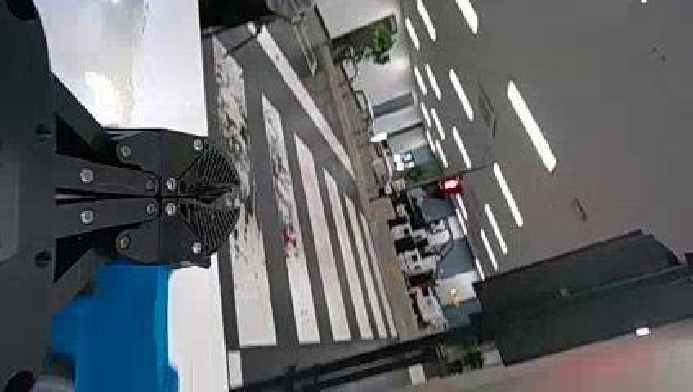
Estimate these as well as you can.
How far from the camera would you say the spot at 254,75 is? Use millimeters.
3352 mm
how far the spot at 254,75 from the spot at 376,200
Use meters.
4.371 m
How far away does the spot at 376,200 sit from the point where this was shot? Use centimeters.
729.2 cm
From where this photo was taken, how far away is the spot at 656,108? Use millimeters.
2370 mm
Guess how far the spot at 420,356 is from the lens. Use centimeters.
208.9 cm
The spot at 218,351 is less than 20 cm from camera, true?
no
